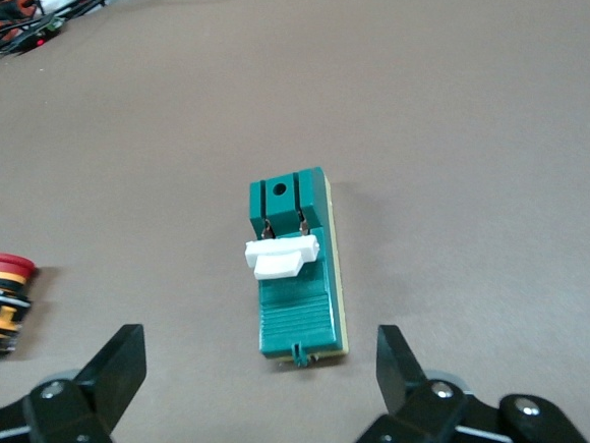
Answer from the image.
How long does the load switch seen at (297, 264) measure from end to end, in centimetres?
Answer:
10.8 cm
